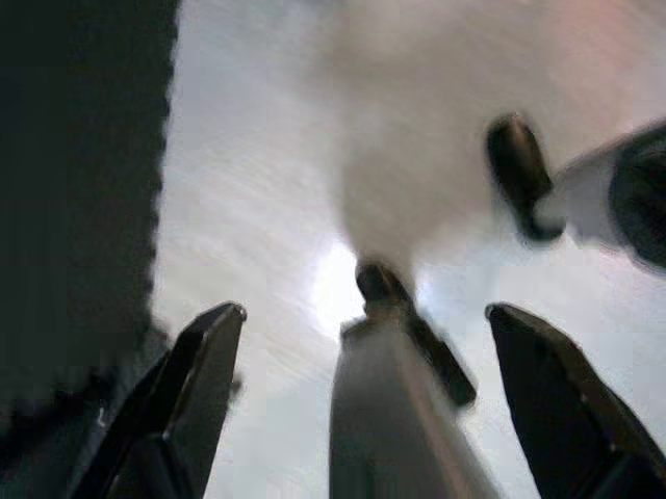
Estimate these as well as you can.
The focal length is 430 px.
Operator: Would you say the spot at (186, 478) or the spot at (212, 136) is farther from the camera?
Robot: the spot at (212, 136)
Operator: Less than 42 cm between the lens and the spot at (136, 266)? Reply YES or NO.
Robot: NO
Operator: Can you tell how far the spot at (264, 61) is from the camera?
Robot: 59.8 cm
Operator: If I'm looking through this camera, how far away is the spot at (307, 268)?
Robot: 64.1 cm
Operator: The spot at (247, 259) is how far from the camera?
Robot: 65.8 cm
